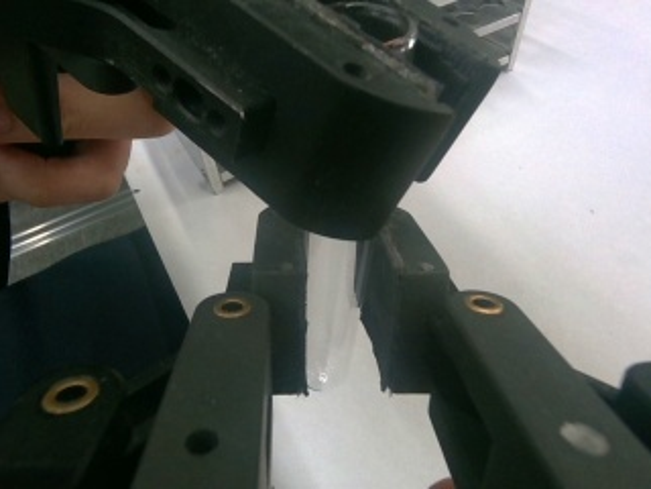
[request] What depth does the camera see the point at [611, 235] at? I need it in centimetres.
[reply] It's roughly 23.3 cm from the lens.
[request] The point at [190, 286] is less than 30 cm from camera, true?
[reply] yes
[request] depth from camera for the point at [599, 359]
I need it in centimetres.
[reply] About 19.0 cm.
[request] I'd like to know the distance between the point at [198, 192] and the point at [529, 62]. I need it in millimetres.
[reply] About 267 mm apart.
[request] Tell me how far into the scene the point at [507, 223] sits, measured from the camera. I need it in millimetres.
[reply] The depth is 242 mm.
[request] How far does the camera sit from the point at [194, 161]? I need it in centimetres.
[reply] Around 28.6 cm.
